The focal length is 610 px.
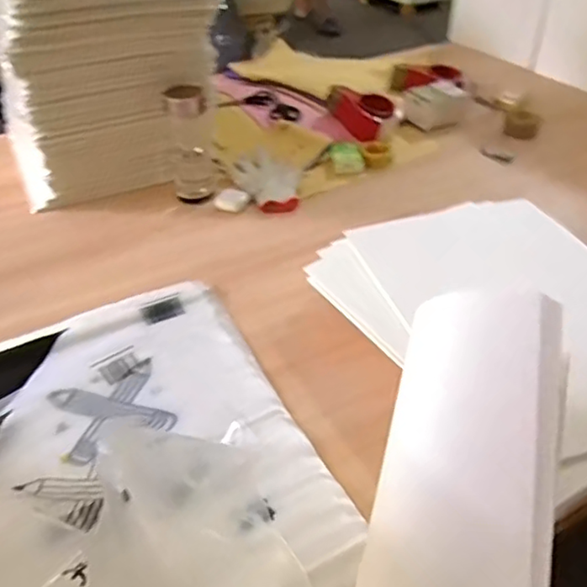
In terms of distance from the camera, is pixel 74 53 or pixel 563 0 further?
pixel 563 0

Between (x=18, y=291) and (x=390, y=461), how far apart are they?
714 mm

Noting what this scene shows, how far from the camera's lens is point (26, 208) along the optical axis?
3.650 ft

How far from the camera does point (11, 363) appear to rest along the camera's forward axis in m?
0.765

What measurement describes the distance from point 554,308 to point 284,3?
137.3 centimetres

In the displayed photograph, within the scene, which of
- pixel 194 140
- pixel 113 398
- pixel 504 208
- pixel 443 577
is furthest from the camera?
pixel 194 140

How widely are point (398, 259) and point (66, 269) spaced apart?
555 mm

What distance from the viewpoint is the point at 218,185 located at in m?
1.138

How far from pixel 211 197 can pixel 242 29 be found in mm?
763

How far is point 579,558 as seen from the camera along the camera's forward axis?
1.367 meters

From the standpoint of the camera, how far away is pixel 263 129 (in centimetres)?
127.7

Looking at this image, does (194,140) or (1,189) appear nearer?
(194,140)

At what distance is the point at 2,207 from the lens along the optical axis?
1.145 metres

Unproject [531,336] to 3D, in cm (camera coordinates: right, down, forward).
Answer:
(18.4, 3.3, 47.4)

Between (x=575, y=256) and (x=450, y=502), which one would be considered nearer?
(x=450, y=502)

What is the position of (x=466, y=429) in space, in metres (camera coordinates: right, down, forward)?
(0.132, 0.103, 0.467)

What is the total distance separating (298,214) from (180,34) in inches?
13.61

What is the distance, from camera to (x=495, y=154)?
1233 mm

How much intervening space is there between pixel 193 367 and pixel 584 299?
478 millimetres

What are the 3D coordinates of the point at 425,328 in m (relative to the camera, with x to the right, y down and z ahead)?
(0.118, 0.031, 0.547)

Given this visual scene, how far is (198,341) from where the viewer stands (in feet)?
2.609

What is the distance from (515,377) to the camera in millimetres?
467

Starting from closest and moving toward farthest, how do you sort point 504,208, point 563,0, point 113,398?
1. point 113,398
2. point 504,208
3. point 563,0
